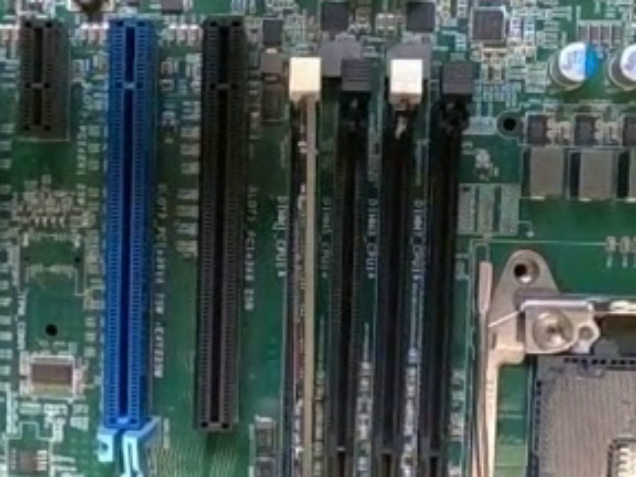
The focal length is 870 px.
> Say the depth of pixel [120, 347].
Approximately 19.1 centimetres
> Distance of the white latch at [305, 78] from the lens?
Approximately 17.9 centimetres
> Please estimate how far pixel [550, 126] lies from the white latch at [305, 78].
Approximately 5.7 centimetres
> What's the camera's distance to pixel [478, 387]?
Approximately 19.6 centimetres
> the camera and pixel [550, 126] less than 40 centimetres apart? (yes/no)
Yes
